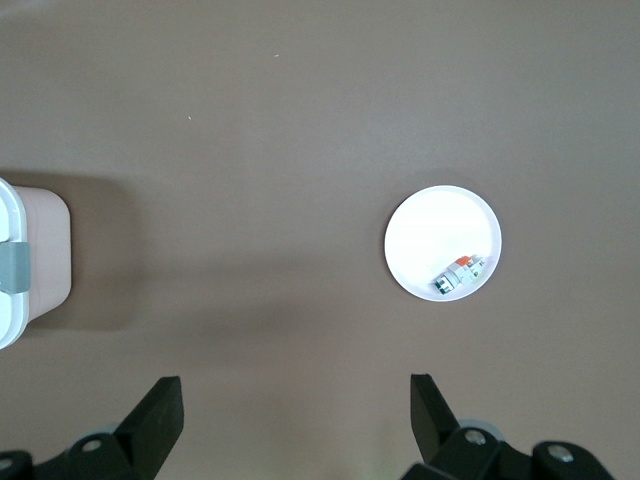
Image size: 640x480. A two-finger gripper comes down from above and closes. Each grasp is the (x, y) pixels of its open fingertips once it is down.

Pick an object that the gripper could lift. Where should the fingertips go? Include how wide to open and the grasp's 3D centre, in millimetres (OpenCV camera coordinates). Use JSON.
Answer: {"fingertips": [[413, 300], [422, 282]], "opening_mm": 33, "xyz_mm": [155, 81, 630]}

